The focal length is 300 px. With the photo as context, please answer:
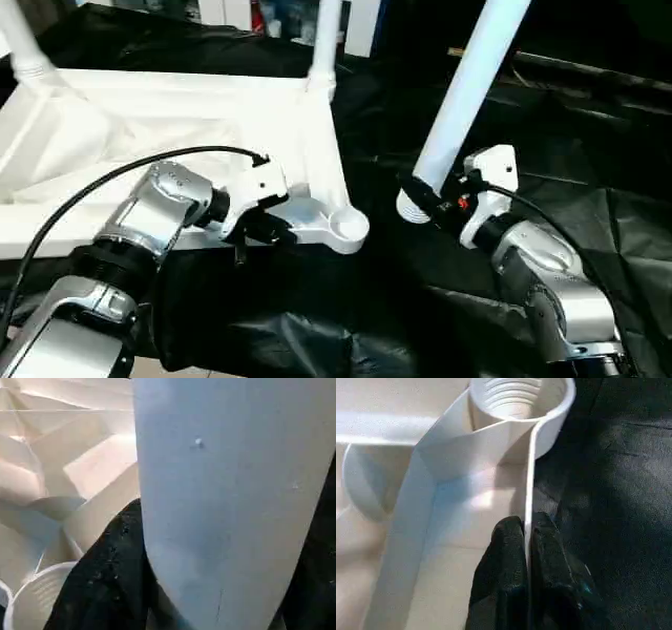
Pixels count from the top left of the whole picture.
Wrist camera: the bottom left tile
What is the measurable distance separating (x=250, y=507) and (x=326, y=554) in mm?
28

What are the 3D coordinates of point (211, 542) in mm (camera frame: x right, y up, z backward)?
(9, -8, -58)

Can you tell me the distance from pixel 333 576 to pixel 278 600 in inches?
0.58

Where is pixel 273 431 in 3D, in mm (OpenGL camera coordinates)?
(17, 12, -46)

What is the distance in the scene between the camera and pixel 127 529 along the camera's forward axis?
0.244 ft

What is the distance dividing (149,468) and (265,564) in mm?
31

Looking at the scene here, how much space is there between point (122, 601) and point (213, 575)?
1.9cm

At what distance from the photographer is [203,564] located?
0.200ft

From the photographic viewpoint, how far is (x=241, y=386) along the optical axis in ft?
0.142

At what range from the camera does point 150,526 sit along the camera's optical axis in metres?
0.065

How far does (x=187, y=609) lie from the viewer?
0.225ft

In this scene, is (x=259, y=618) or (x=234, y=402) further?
(x=259, y=618)

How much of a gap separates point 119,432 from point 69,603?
350mm

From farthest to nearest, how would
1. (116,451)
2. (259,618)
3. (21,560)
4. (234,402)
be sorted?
1. (116,451)
2. (21,560)
3. (259,618)
4. (234,402)

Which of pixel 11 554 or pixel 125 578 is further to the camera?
pixel 11 554

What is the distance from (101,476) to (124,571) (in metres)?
0.245

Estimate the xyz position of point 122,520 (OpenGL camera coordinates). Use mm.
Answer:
(-11, -4, -78)

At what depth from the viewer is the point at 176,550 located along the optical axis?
0.062 m

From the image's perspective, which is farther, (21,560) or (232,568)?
(21,560)

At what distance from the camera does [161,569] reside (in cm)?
6.8

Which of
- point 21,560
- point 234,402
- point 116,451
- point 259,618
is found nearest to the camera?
point 234,402

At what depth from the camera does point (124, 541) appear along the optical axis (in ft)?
0.232

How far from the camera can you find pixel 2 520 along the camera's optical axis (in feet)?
0.839
